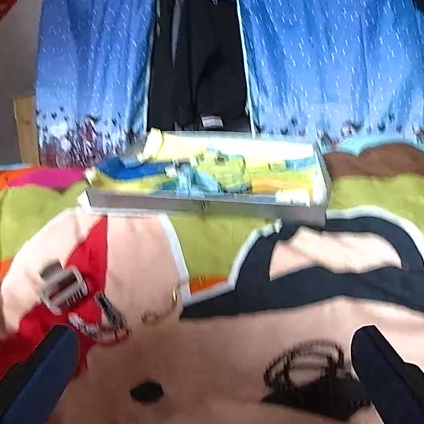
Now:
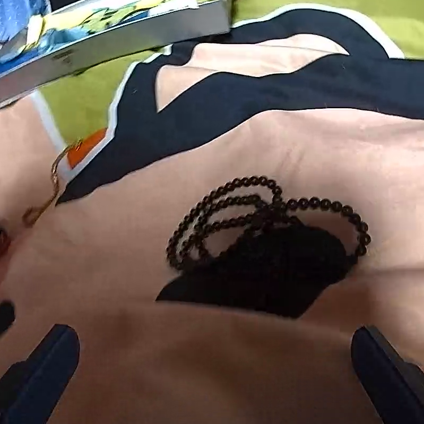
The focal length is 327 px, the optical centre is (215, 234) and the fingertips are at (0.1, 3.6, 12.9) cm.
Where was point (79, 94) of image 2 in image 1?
[205, 237]
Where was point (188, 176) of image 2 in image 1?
[283, 328]
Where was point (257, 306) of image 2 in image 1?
[323, 414]
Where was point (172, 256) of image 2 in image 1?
[267, 378]
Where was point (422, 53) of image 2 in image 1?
out of view
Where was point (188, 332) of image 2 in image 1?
[277, 421]
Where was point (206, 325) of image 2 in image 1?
[289, 419]
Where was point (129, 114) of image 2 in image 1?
[248, 274]
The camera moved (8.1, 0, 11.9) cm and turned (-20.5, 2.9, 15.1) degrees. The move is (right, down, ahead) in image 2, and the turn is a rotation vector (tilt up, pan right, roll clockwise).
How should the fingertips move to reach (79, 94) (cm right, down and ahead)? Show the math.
Match in image 1: (205, 237)
Lens distortion: too large to triangulate
Depth ~ 27.5 cm
Right of the camera ~ -13.1 cm
Down from the camera ~ -13.5 cm
Offset = (right, down, depth) - fingertips = (-13.1, -13.5, 27.5) - (0.1, 3.6, 12.9) = (-13.2, -17.1, 14.6) cm
Between the fingers? no
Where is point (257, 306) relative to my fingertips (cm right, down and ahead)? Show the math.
Match in image 1: (323, 414)
Lens distortion: too large to triangulate
Depth ~ 15.7 cm
Right of the camera = (x - centre x) * depth / focal length = (257 - 215) * 15.7 / 327 = 2.0 cm
Down from the camera = (y - centre y) * depth / focal length = (306 - 234) * 15.7 / 327 = 3.5 cm
Offset = (right, down, depth) - fingertips = (2.0, 3.5, 15.7) - (0.1, 3.6, 12.9) = (1.9, -0.1, 2.8) cm
Between the fingers? no
